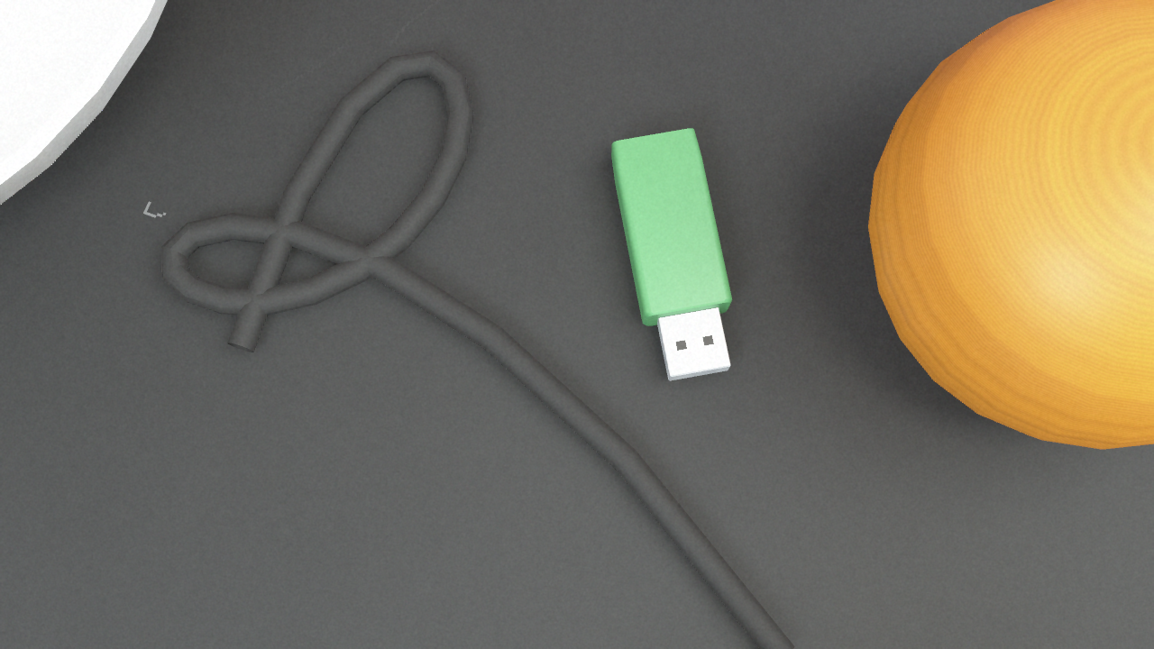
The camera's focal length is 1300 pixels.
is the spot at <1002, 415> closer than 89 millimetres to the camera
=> no
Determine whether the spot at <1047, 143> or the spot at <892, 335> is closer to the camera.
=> spot at <1047, 143>
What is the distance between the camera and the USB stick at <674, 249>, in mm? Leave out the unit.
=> 253
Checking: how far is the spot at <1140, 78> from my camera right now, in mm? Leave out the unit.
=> 196
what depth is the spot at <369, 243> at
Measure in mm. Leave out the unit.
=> 260
